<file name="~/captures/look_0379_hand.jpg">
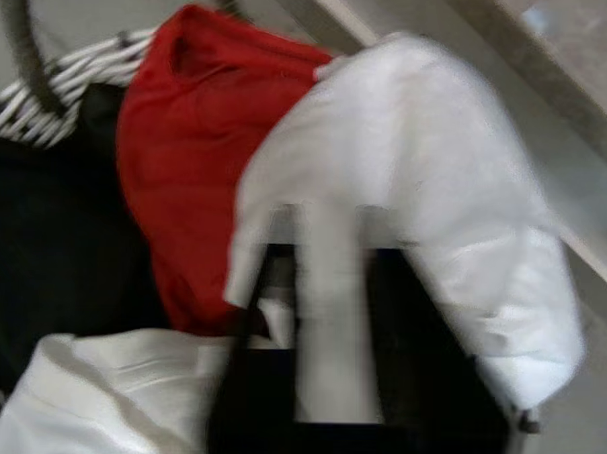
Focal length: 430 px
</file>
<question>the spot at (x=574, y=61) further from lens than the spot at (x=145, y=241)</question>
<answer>Yep.</answer>
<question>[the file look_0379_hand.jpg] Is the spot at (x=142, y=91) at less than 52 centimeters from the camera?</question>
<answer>Yep.</answer>
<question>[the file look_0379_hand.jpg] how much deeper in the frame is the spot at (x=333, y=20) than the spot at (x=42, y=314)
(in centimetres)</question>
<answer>About 32.9 centimeters.</answer>
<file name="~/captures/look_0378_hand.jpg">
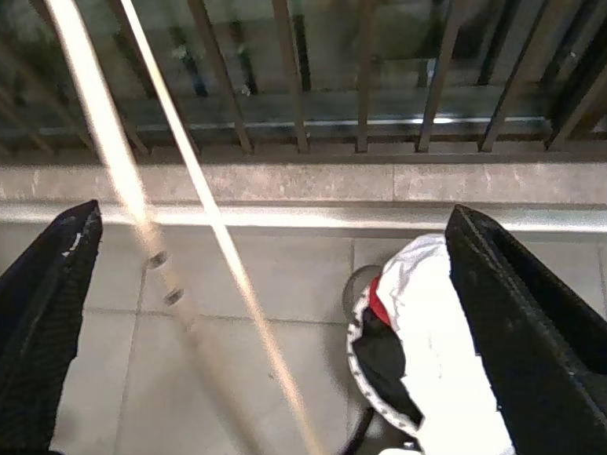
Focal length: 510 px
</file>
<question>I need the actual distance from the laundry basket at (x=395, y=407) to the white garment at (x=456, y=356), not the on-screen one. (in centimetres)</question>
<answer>Around 17.0 centimeters, point to point.</answer>
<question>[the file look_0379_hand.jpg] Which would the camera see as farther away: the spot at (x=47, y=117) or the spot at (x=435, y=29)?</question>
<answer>Farther: the spot at (x=435, y=29)</answer>
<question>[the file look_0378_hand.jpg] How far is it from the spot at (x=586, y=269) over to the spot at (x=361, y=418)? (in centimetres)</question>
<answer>I'd say 67.4 centimeters.</answer>
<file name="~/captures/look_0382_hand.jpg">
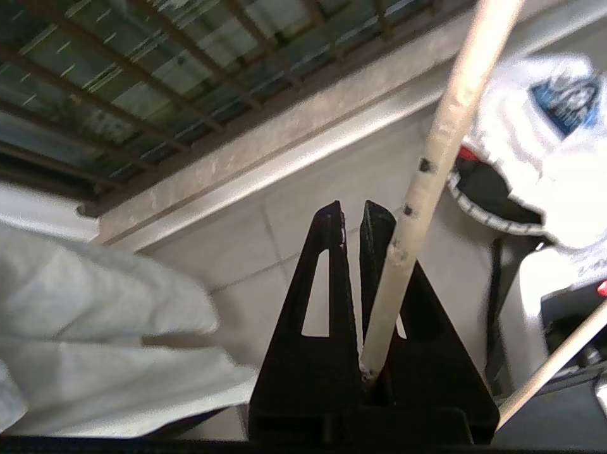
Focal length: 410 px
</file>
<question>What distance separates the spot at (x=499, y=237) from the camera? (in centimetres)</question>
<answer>Depth: 114.1 centimeters.</answer>
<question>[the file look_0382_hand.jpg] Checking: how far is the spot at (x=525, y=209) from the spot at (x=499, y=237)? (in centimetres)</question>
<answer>It comes to 29.7 centimeters.</answer>
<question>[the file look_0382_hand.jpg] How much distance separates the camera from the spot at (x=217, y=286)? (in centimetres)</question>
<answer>Roughly 151.9 centimeters.</answer>
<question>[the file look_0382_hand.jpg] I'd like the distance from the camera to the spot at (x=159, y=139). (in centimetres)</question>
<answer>The depth is 114.7 centimeters.</answer>
